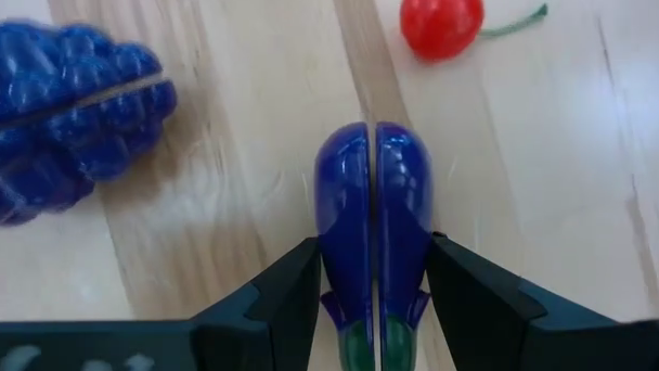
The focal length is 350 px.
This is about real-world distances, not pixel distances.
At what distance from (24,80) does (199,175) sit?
50 mm

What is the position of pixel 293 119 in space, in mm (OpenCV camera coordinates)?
(-12, -22, 119)

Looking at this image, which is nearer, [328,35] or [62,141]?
[62,141]

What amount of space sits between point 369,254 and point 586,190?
87 mm

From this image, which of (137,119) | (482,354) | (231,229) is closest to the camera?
(482,354)

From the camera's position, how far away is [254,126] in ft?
0.388

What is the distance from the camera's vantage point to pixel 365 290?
3.62 inches

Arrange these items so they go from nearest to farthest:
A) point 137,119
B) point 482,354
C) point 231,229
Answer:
1. point 482,354
2. point 137,119
3. point 231,229

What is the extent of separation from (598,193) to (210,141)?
0.136 metres

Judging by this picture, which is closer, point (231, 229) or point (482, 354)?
point (482, 354)

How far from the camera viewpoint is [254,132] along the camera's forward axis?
11.8cm

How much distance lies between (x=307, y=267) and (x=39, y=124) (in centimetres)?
6.9

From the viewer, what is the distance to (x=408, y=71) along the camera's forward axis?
120 mm

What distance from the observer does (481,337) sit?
2.79 inches

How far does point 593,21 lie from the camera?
122mm

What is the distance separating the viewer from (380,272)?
0.092 m

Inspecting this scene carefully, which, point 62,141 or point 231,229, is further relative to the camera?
point 231,229

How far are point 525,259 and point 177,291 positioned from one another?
0.119 meters

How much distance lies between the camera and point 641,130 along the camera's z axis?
0.397ft

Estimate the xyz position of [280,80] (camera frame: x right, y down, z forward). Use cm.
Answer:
(-1.6, -3.5, 11.9)

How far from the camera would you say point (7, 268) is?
0.115 metres

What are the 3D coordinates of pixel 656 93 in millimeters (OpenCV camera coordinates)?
(117, -33, 122)
